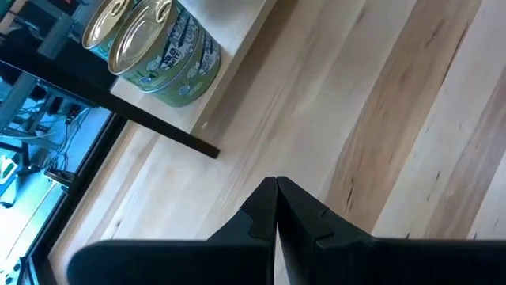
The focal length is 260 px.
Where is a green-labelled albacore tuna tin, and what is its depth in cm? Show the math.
Location: (188, 85)
Edges: (168, 104), (217, 43)
Span in pixels = √((217 - 168)² + (104 - 43)²) = 78 px
Actual span ≈ 7.4 cm
Distance = focal length × actual span / span in pixels = 260 × 7.4 / 78 = 24.7 cm
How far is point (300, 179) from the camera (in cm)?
21.0
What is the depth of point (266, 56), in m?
0.283
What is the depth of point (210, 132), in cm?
28.5
